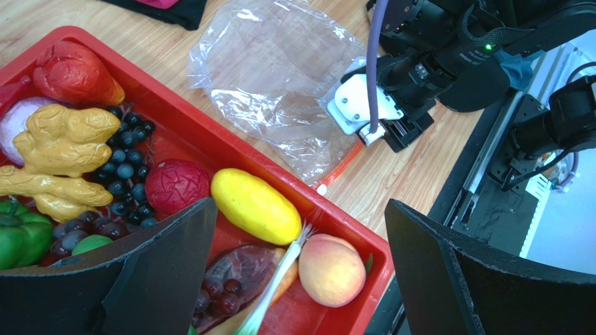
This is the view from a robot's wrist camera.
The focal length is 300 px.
gripper opening for the lemon at (255,207) = 6cm
the lemon at (255,207) max extent = 11cm
the orange-tan toy food at (63,149) observed depth = 28cm
camera range to the lemon at (255,207) = 32cm
